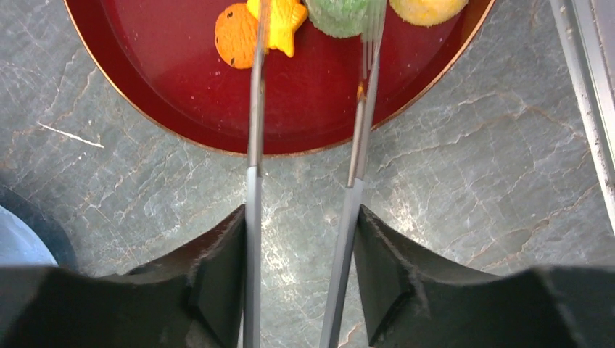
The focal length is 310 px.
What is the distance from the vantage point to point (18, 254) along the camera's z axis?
0.31 m

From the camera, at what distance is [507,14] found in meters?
0.20

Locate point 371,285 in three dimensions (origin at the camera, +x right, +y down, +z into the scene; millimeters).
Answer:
(21, 35, 101)

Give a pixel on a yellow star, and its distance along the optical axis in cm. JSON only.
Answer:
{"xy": [281, 22], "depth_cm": 20.4}

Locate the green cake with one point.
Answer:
[341, 11]

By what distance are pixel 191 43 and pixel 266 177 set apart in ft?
0.38

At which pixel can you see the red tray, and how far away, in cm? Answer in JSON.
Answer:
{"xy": [181, 73], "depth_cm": 24.1}

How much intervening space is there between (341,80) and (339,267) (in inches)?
5.42

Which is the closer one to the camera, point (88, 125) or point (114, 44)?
point (114, 44)

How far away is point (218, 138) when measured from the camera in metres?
0.23

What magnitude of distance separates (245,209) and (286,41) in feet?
0.42

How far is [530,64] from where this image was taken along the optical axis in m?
0.20

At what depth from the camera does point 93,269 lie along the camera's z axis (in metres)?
0.30

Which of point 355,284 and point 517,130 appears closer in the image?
point 517,130

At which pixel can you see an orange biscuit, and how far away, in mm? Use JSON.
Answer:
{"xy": [233, 32], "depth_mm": 219}

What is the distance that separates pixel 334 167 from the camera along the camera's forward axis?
9.29 inches

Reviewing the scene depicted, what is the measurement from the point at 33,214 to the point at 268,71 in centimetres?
27.2

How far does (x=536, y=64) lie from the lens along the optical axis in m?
0.20

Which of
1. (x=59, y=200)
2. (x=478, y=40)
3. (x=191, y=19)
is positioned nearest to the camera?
(x=478, y=40)

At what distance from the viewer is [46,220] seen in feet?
0.98

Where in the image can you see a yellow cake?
[428,7]

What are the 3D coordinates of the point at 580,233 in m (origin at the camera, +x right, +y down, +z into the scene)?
(0.188, 0.040, 0.213)
